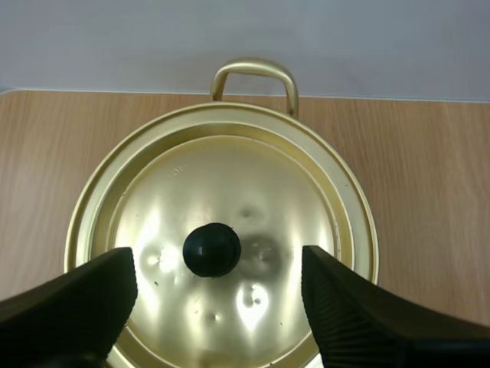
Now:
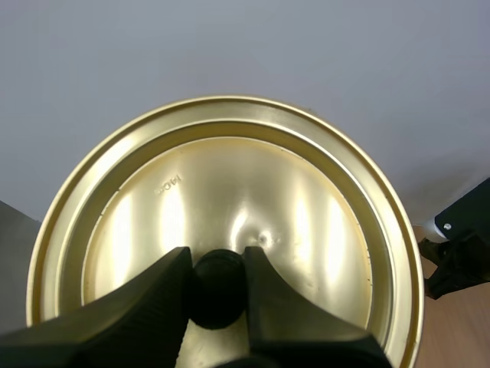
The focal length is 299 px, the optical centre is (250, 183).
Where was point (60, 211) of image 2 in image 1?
moved
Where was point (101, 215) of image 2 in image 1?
moved
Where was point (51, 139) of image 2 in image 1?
out of view
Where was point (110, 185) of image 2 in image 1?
moved
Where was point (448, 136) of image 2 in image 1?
out of view
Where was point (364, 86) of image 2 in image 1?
out of view
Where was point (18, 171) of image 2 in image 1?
out of view
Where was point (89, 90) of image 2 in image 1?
out of view
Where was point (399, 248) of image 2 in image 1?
moved
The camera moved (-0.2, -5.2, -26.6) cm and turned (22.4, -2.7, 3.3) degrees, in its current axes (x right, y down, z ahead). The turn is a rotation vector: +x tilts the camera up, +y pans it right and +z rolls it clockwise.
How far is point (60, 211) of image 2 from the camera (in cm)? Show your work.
Match in image 1: it moved, so can't triangulate
Depth by eye ≈ 13.3 cm
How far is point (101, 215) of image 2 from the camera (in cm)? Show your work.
Match in image 1: it moved, so can't triangulate
Depth by eye ≈ 14.3 cm
